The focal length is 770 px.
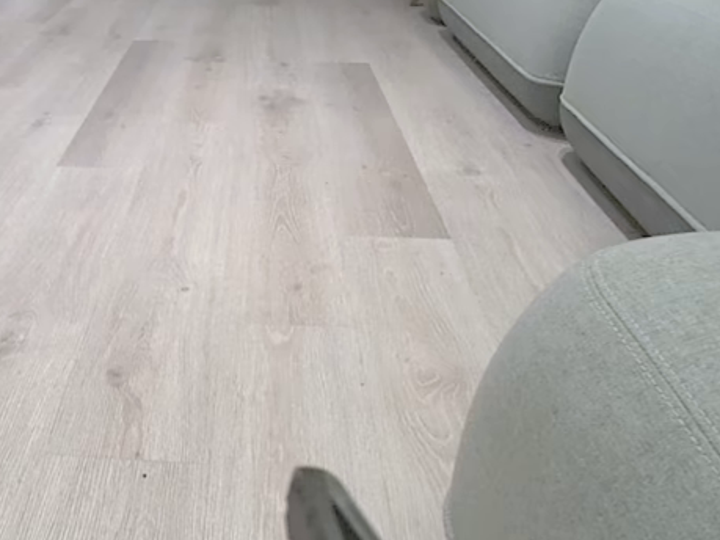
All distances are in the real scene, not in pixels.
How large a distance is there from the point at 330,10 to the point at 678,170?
2284 millimetres

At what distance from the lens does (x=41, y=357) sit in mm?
971

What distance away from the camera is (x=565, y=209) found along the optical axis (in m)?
1.59

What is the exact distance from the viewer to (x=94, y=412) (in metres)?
0.89

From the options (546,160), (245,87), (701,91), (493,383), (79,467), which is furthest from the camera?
(245,87)

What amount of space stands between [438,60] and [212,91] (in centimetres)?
75.3

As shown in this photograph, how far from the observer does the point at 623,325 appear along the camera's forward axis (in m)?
0.48

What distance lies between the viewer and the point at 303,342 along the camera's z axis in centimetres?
108.6

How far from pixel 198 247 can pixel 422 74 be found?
133.4 centimetres

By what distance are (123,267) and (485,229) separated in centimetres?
63.3

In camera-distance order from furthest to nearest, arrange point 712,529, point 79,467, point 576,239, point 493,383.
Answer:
point 576,239, point 79,467, point 493,383, point 712,529

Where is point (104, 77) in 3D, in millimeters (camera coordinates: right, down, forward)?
(-739, -573, 2287)

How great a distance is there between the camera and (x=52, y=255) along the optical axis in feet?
4.08

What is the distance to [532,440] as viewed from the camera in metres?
0.49

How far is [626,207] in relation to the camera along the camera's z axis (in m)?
1.51

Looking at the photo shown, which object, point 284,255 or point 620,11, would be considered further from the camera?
point 620,11

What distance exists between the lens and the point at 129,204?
57.54 inches

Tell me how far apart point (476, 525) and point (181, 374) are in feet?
1.69

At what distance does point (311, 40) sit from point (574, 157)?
4.180 feet

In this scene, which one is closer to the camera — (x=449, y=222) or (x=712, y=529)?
(x=712, y=529)

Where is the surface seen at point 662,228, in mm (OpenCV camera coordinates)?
(433, -52, 1359)

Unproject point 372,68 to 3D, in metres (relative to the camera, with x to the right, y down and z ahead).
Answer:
(0.021, -0.582, 2.497)
